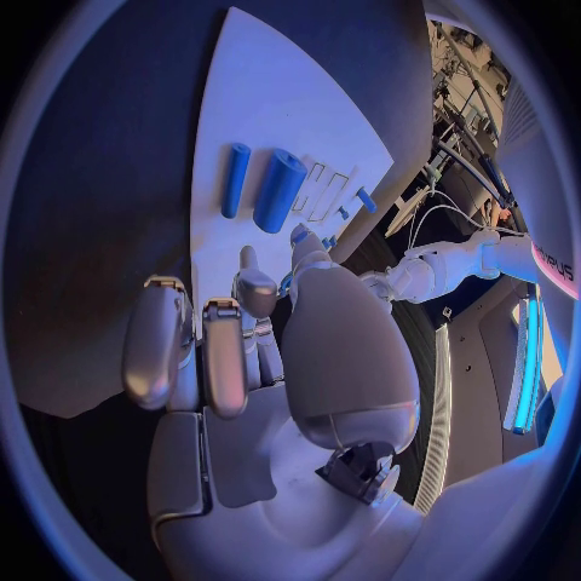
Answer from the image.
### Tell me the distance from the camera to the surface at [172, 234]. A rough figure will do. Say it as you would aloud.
One hundred seventeen millimetres.

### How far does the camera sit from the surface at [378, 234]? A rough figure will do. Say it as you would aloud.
Two thousand two hundred seventy-four millimetres.

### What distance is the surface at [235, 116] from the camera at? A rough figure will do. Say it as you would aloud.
Eighty millimetres.

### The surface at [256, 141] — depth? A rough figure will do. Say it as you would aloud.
One hundred three millimetres.

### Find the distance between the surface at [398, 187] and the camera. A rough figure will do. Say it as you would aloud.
Four hundred fifty-two millimetres.

